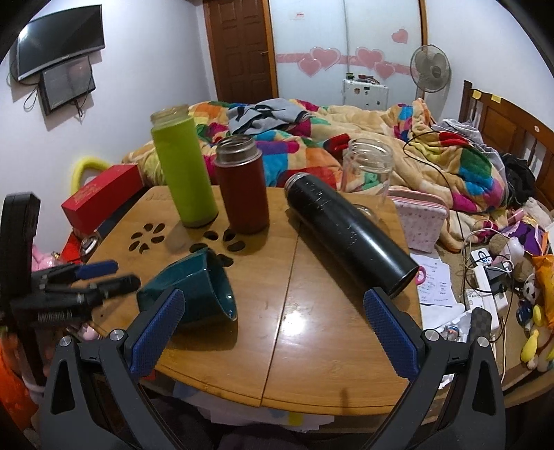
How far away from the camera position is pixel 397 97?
4.955 ft

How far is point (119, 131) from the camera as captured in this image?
3.820 feet

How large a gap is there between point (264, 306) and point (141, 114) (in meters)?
1.872

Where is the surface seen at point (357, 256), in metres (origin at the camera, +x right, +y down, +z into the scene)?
(0.082, 0.026, 0.194)

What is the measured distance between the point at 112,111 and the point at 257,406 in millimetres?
1765

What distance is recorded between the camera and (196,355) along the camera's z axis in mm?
175

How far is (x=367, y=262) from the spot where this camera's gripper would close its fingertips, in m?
0.104

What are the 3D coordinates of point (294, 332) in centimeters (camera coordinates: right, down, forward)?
(2.2, 10.0, 19.1)

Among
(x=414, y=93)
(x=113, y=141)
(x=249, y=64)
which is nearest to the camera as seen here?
(x=113, y=141)

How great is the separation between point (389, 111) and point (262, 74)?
6.614 feet

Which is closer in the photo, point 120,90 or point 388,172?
point 388,172

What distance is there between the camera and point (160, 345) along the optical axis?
8.2 cm

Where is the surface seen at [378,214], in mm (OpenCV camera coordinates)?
(151, -22, 276)

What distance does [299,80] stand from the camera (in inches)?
66.24

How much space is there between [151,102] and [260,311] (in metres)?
2.014

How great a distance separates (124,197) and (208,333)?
1.893 ft

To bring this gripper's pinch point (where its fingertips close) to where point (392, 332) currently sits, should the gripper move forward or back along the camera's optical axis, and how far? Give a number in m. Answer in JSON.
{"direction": "back", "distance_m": 0.054}

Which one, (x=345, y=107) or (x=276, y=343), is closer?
(x=276, y=343)

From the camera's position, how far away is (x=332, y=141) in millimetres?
603

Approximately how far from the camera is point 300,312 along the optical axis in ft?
0.680

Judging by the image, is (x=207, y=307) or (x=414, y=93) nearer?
(x=207, y=307)

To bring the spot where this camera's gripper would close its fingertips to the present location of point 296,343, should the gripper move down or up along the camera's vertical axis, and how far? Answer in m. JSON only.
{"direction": "down", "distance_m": 0.072}

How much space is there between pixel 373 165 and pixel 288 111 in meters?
0.663

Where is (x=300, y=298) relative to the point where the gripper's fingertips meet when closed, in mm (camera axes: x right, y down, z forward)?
(29, 36, 90)

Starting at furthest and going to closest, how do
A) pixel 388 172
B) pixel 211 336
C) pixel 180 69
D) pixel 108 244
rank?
pixel 180 69
pixel 108 244
pixel 388 172
pixel 211 336

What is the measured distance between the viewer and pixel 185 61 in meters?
1.686

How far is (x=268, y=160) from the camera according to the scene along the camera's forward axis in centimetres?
54.5
